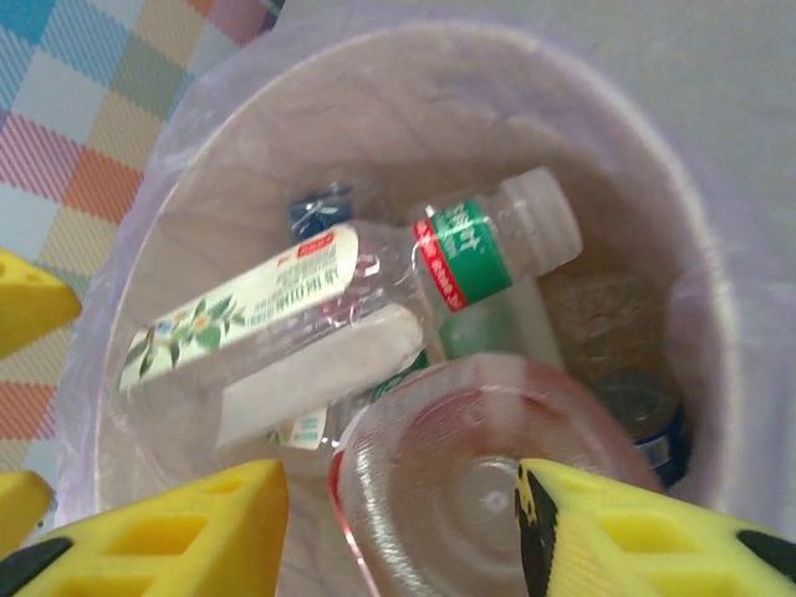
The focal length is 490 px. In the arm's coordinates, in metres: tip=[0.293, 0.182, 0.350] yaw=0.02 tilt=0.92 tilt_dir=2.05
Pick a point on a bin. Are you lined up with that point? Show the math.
Bin: at (445, 105)
Where the gripper would land if lowered straight down: (475, 479)
Error right in the image ≈ -0.018 m
Error up in the image ≈ 0.152 m
Image right, in the arm's axes = (cos(yaw), sin(yaw)) = (cos(0.02), sin(0.02)) = (1.000, 0.020)
Image up, in the arm's axes = (-sin(yaw), cos(yaw)) = (-0.020, 1.000)
Move = error right × image right + error up × image up = -0.018 × (1.000, 0.020) + 0.152 × (-0.020, 1.000) = (-0.021, 0.152) m
Target = tip + move = (0.293, 0.182) + (-0.021, 0.152) = (0.272, 0.334) m
Length of the move = √((-0.021)² + 0.152²) = 0.153 m
Lined up (within 0.02 m)? 0.153 ≥ 0.02, so no
